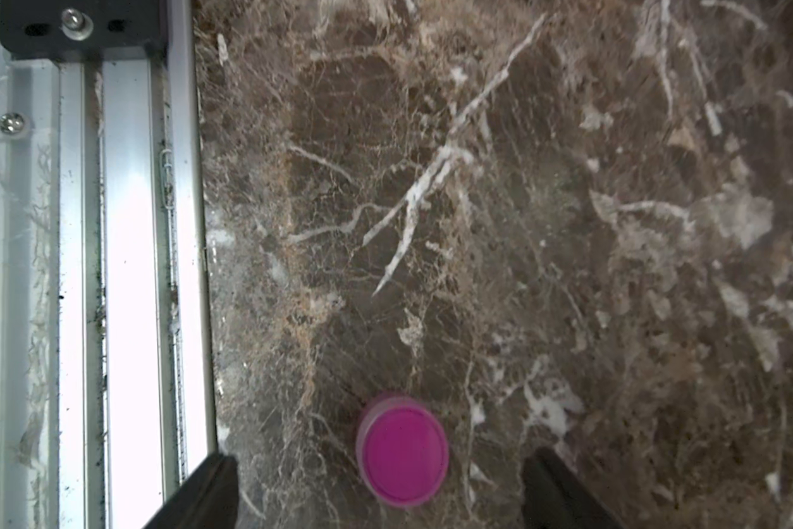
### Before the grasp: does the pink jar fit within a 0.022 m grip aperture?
Nope

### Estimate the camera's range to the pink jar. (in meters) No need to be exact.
0.15

